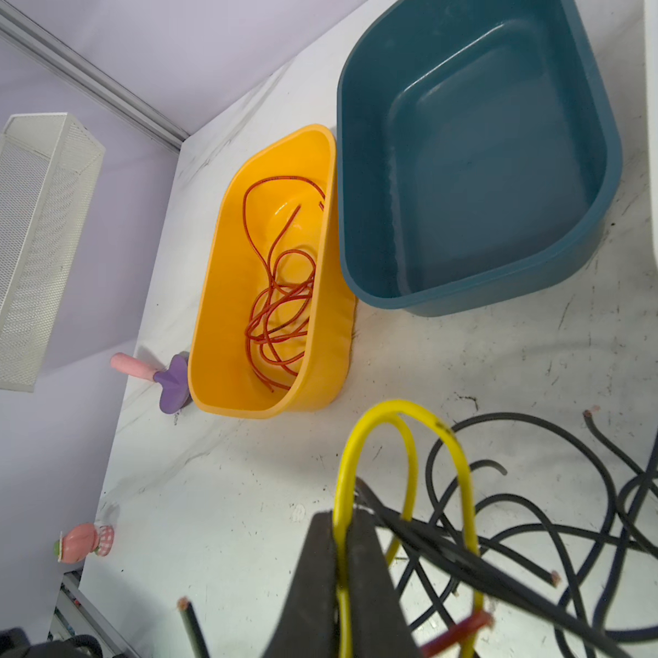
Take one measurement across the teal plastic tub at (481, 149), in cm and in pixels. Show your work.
Real size ≈ 18.5 cm
Edges: (338, 158), (621, 156)
Size in pixels = √((621 − 338)² + (158 − 156)²) = 283 px
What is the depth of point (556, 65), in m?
0.257
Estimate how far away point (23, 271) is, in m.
0.416
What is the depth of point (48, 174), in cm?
43.7
